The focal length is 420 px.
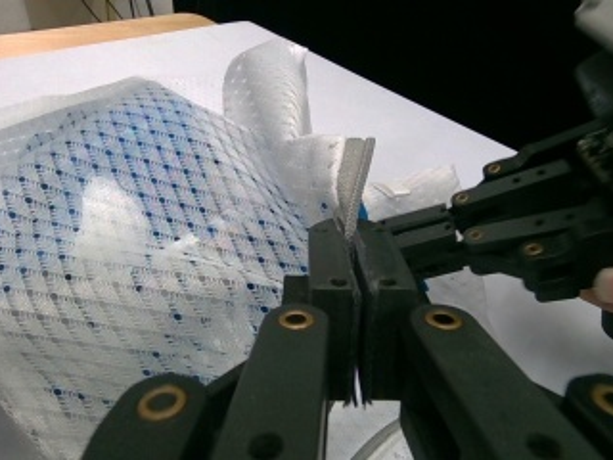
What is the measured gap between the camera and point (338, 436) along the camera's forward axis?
17.1cm

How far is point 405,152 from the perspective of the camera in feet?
1.154

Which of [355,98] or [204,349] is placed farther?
[355,98]

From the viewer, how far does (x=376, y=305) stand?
7.6 cm

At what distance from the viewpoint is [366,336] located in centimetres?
8.0

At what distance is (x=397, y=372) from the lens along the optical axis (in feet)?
0.256

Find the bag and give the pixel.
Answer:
(102, 250)

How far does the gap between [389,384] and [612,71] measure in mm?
144

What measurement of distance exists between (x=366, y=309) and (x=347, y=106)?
34.2cm

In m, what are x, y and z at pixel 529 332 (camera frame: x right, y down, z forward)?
(0.124, 0.057, 0.232)

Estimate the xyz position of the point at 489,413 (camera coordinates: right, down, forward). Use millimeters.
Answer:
(22, 22, 50)

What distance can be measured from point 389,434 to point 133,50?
1.279ft

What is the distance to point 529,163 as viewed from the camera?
0.607 ft

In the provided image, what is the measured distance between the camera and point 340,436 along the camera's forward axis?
0.171 meters

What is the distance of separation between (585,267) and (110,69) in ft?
1.221

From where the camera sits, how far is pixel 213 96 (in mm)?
351

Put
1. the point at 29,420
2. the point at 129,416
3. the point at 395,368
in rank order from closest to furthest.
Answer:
1. the point at 129,416
2. the point at 395,368
3. the point at 29,420

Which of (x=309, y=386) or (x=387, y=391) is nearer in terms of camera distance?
(x=309, y=386)
